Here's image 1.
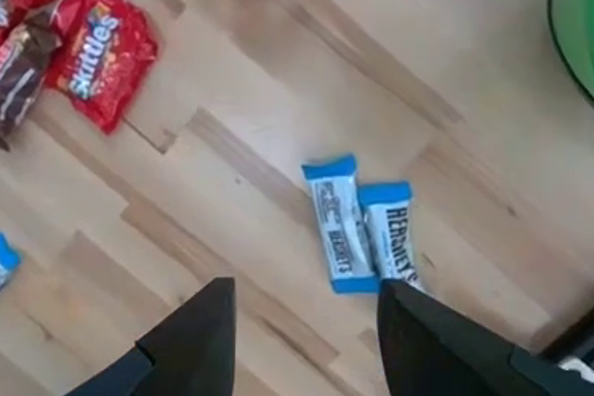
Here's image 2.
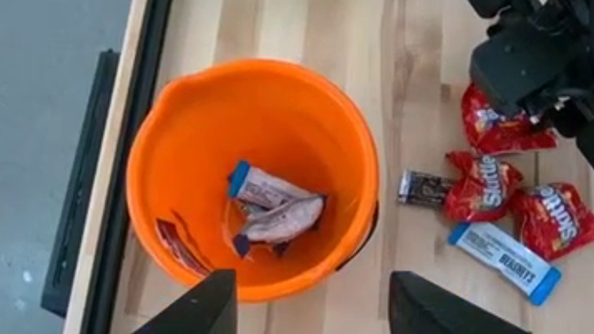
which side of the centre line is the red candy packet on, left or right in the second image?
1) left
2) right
2

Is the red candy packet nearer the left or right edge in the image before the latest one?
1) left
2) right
1

